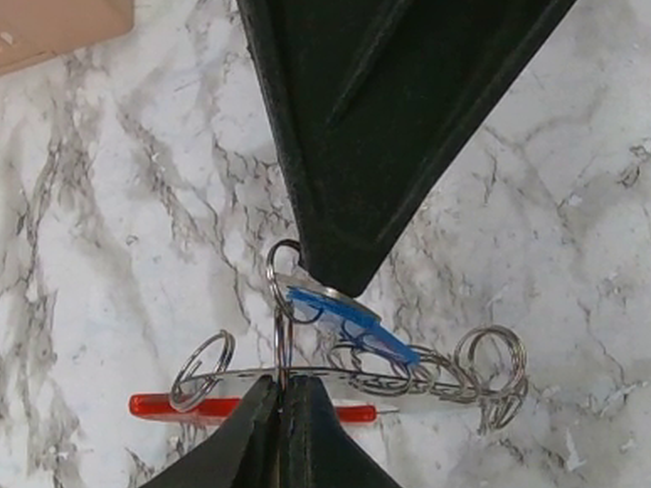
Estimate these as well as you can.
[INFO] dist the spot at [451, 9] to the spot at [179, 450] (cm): 31
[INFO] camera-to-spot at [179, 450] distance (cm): 37
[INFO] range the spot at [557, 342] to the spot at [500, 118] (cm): 13
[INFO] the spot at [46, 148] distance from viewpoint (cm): 47
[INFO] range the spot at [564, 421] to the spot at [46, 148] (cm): 38
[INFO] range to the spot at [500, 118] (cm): 37
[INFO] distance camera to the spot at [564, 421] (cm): 31
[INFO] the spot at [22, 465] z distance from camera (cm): 39
